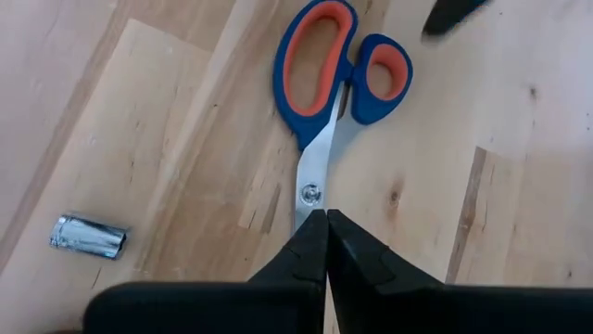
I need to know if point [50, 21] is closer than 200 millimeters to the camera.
Yes
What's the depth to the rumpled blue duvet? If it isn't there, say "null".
null
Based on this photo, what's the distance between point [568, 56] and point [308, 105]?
222 millimeters
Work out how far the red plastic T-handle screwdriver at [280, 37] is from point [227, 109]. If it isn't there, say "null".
null
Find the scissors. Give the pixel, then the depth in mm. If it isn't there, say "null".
[324, 102], 165 millimeters
